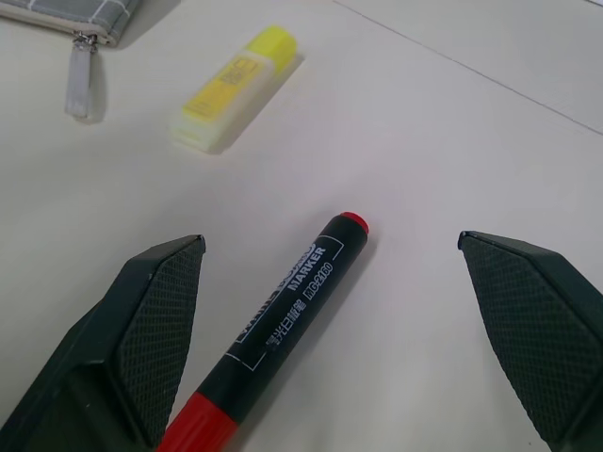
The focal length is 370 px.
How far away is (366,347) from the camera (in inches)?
5.89

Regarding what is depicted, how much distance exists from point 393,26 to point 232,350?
0.917ft

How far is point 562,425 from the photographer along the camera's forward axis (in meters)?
0.062

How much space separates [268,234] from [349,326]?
0.176ft

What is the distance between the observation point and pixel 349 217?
166 millimetres

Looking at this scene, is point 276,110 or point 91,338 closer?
point 91,338

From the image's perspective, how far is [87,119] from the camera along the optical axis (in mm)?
191

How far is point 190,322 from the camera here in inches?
3.54

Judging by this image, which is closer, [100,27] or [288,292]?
[288,292]

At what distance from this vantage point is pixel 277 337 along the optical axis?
5.36 inches

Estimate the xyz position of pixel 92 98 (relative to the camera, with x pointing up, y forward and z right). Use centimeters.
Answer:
(6.9, 20.0, -11.1)

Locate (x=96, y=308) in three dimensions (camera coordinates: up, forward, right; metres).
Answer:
(-0.014, 0.064, -0.035)

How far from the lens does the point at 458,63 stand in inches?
10.88

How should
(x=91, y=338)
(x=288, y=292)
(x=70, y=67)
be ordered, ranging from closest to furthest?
1. (x=91, y=338)
2. (x=288, y=292)
3. (x=70, y=67)

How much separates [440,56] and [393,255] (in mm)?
189

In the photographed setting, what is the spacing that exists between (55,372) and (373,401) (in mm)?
114

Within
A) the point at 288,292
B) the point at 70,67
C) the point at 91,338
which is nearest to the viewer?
the point at 91,338

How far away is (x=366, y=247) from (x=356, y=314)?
33mm

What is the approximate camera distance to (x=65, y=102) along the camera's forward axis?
0.194m

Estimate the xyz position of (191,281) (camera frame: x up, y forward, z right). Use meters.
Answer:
(-0.014, 0.092, -0.026)

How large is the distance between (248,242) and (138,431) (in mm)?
109

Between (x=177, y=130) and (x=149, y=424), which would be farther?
(x=177, y=130)

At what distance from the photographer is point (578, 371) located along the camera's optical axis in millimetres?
61
